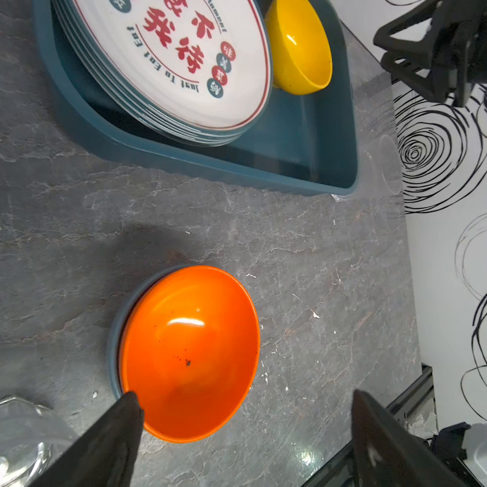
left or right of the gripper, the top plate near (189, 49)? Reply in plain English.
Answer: To center on the top plate, the arm must translate left.
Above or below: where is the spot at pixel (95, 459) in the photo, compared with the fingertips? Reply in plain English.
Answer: In the photo, the spot at pixel (95, 459) is below the fingertips.
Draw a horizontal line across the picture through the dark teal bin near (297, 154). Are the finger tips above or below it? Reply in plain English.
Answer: The finger tips appear below the dark teal bin near (297, 154) in the picture.
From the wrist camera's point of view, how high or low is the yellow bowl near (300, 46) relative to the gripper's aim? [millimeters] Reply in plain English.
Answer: Seen from the wrist camera, the yellow bowl near (300, 46) sits off the gripper axis vertically, at 150 millimeters up.
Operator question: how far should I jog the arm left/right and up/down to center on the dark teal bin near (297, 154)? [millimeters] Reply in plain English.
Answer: For the TCP to aim directly at the dark teal bin, the required in-plane correction is 77 millimeters right and 25 millimeters up.
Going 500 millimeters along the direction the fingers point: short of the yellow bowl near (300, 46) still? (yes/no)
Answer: no
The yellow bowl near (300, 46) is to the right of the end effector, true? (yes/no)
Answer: yes
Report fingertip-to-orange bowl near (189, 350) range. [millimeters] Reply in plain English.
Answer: The gap between the jaw tips and the orange bowl near (189, 350) is about 163 millimeters.
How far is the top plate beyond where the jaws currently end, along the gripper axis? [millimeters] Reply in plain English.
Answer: The remaining forward travel before the fingers are even with the top plate is 242 millimeters.
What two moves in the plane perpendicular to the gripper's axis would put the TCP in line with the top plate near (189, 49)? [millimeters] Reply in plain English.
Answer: The in-plane displacement from the gripper axis to the top plate near (189, 49) amounts to 50 millimeters left and 129 millimeters up.
